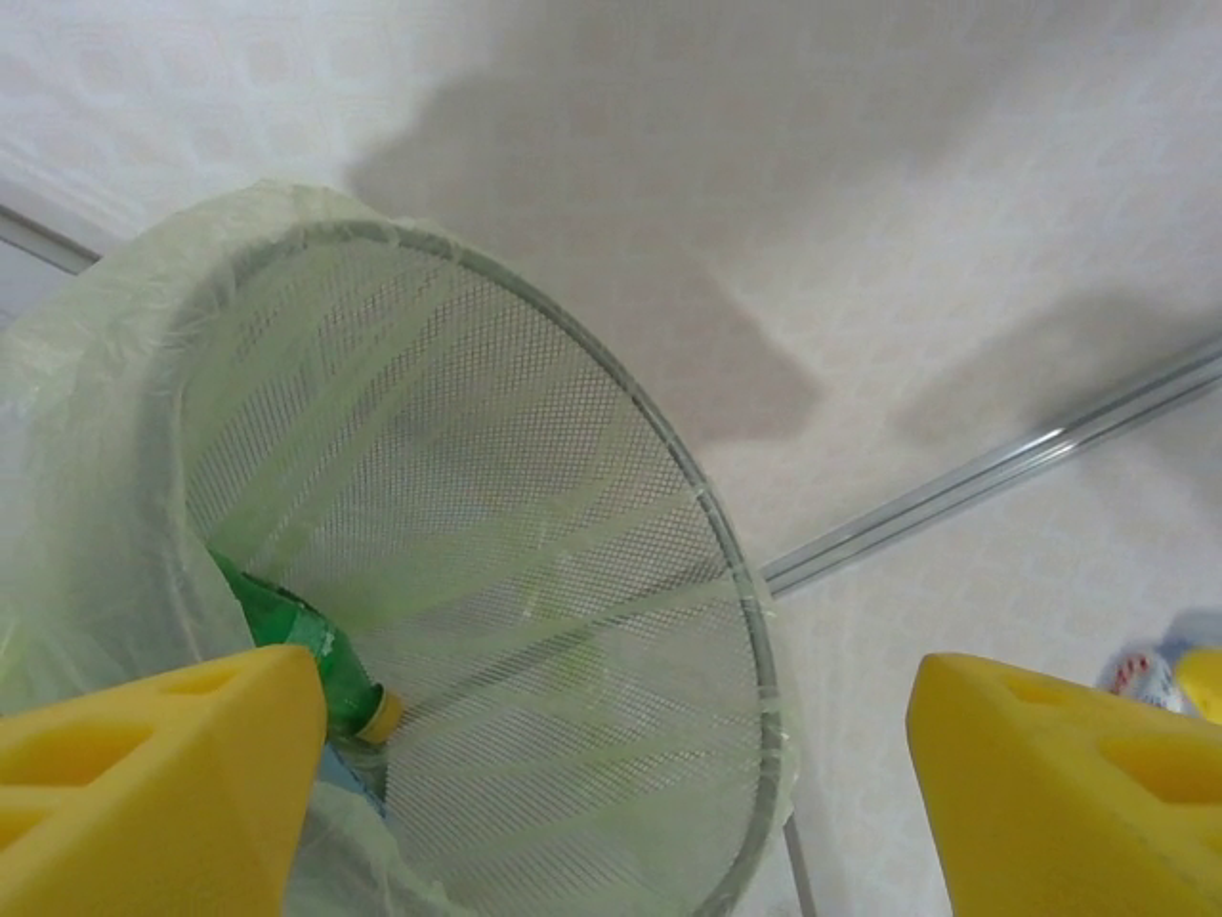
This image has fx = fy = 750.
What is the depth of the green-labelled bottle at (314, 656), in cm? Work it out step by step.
Actual size: about 13.2 cm
Opposite edges: (243, 571), (384, 740)
Apparent size = sqrt((384 - 243)^2 + (740 - 571)^2) = 220 px
Distance from the camera = focal length * actual size / apparent size = 750 * 13.2 / 220 = 45.0 cm
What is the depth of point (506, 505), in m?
0.41
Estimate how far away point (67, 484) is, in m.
0.15
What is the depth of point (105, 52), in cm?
41.9
